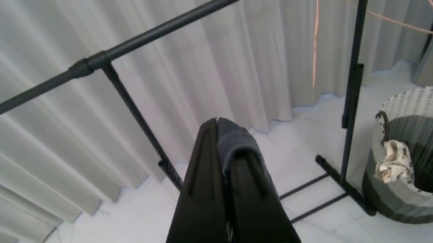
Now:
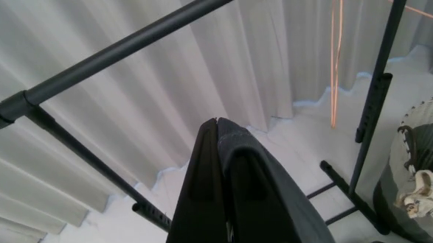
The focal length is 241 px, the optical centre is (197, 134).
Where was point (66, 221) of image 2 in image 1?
[82, 209]
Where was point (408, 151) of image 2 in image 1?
[383, 131]
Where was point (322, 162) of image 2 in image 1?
[317, 156]
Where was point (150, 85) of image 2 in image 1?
[167, 83]
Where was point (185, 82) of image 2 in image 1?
[197, 82]
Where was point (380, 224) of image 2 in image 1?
[367, 205]
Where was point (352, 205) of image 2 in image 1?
[343, 192]
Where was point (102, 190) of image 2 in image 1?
[116, 182]
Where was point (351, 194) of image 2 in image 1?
[342, 182]
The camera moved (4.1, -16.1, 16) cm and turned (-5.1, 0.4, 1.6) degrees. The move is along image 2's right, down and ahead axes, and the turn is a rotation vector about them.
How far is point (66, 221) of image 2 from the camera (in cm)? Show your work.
Same point in image 1: (82, 209)
Lens distortion: small
Without the rotation = (82, 209) rotated by (5.1, -0.4, -1.6) degrees = (84, 189)
Parallax in y = 189 - 221 = -32 px
Pixels from centre = 189 - 134 = 55 px
Depth = (focal length * move down - pixels from centre * move ahead) / parallax = (241 * (-16.1) - 55 * 16) / (-32) = (-3880.1 - 880) / (-32) = -4760.1 / (-32) = 148.8 cm
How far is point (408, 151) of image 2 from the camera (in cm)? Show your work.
Same point in image 1: (383, 131)
Lens distortion: small
Without the rotation = (383, 131) rotated by (5.1, -0.4, -1.6) degrees = (381, 104)
Parallax in y = 104 - 151 = -47 px
Pixels from centre = 104 - 134 = -30 px
Depth = (focal length * move down - pixels from centre * move ahead) / parallax = (241 * (-16.1) - (-30) * 16) / (-47) = (-3880.1 - (-480)) / (-47) = -3400.1 / (-47) = 72.3 cm
